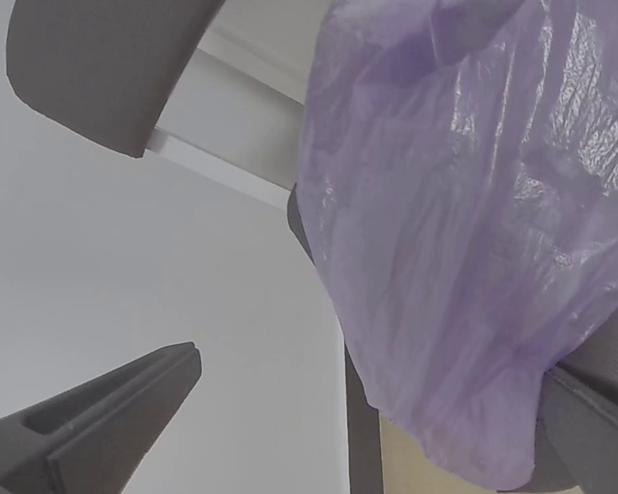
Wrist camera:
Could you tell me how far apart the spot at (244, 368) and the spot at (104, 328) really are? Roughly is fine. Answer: 25 cm
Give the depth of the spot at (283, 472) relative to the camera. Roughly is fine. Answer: 59 cm
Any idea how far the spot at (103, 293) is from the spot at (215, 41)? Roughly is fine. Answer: 46 cm
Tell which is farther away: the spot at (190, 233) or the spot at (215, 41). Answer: The spot at (190, 233)
